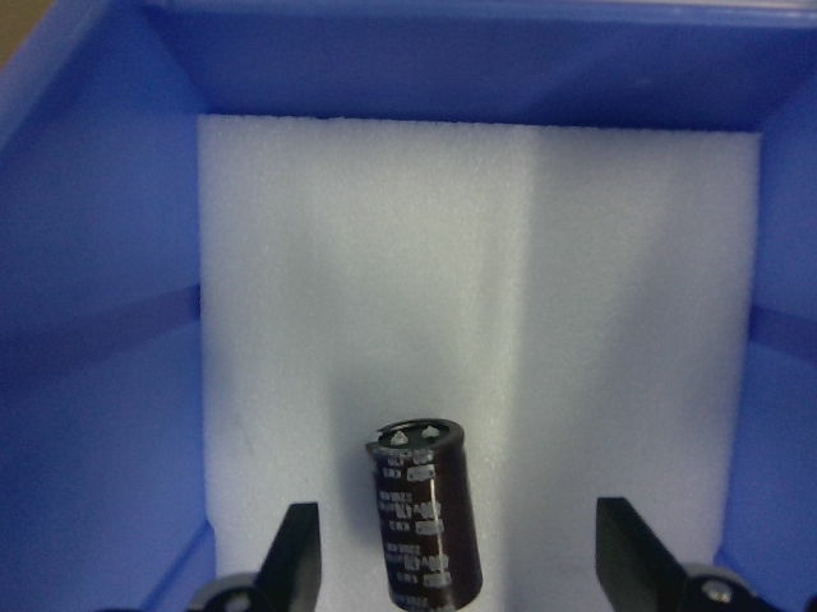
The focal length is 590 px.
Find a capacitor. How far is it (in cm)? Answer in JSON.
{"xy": [418, 455], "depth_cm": 18.3}
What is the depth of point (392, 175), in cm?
19.7
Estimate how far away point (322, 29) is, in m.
0.152
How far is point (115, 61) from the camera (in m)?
0.148
